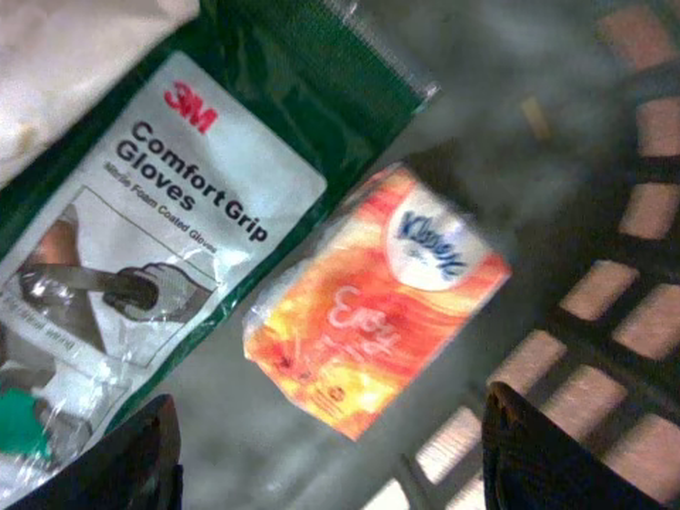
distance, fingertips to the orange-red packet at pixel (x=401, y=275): 2.1 inches
